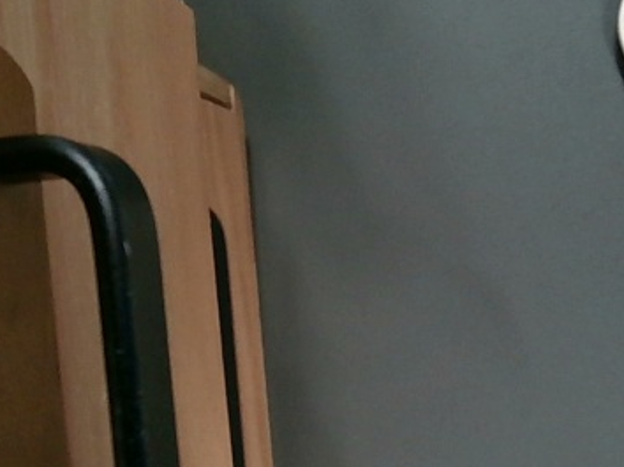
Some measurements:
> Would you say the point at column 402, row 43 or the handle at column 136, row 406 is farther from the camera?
the point at column 402, row 43
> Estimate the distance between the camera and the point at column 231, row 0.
42.1 centimetres
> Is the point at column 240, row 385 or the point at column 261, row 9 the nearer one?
the point at column 240, row 385
